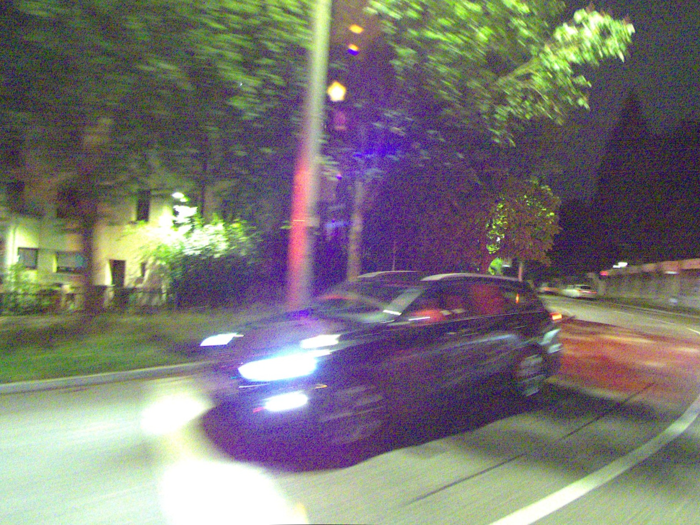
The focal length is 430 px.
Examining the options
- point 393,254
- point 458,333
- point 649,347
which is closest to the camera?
point 458,333

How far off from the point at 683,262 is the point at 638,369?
3257 cm

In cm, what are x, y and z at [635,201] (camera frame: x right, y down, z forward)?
(2639, -539, 4154)

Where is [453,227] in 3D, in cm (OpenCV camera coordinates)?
(350, -116, 1486)

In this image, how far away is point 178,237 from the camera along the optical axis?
48.3 ft

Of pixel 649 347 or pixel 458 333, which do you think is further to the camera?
pixel 649 347

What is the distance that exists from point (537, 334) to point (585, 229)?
6785 cm

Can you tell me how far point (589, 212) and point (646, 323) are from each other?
57.2 m

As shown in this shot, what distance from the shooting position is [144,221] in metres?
15.8

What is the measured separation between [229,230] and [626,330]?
12049 mm

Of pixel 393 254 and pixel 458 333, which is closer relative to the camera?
pixel 458 333

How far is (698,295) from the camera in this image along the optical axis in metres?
30.3

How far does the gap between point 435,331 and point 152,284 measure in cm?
1393

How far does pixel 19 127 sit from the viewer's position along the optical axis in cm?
712

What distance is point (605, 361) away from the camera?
298 inches

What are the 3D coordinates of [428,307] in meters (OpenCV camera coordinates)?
(0.85, 0.47, 4.73)

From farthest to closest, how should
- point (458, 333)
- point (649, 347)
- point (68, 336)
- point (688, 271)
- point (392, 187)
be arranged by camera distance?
point (688, 271) > point (392, 187) > point (649, 347) > point (68, 336) > point (458, 333)

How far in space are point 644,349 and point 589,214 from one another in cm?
6375

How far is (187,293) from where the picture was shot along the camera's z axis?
15043mm

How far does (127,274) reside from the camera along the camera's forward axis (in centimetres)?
1600

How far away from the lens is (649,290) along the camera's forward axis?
38.6 meters

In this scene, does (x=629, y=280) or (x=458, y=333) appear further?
(x=629, y=280)

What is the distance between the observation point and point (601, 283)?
169 ft
